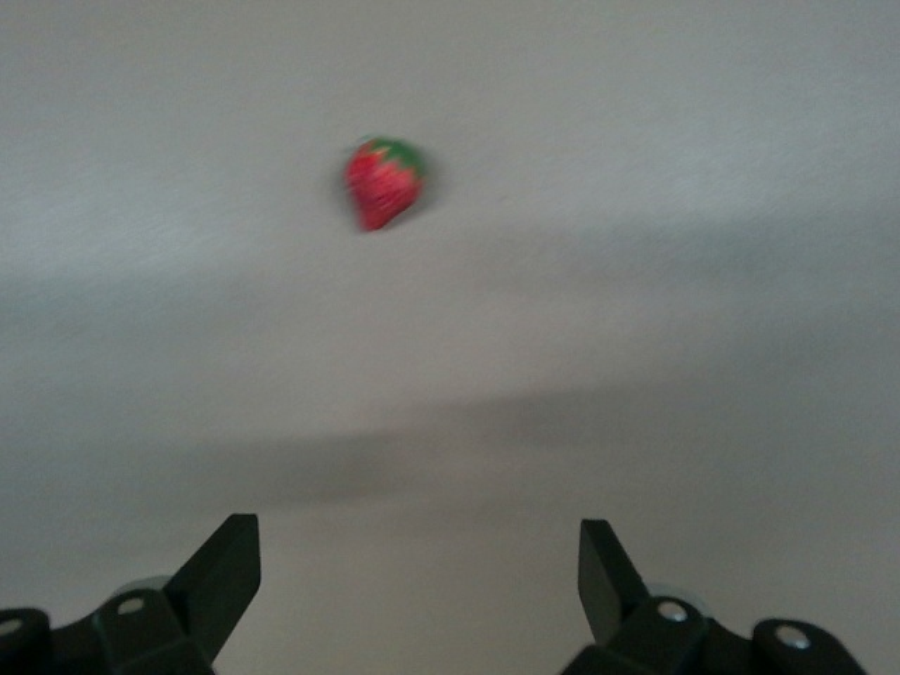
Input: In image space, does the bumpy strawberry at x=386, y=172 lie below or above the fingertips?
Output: In the picture, the bumpy strawberry at x=386, y=172 is above the fingertips.
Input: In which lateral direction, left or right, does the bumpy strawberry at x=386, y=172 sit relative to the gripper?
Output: Pretty sure it's left.
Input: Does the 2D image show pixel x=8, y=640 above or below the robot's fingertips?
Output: Pixel x=8, y=640 appears below the robot's fingertips in the 2D image.
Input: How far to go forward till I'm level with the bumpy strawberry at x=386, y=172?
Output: Approximately 62 millimetres.
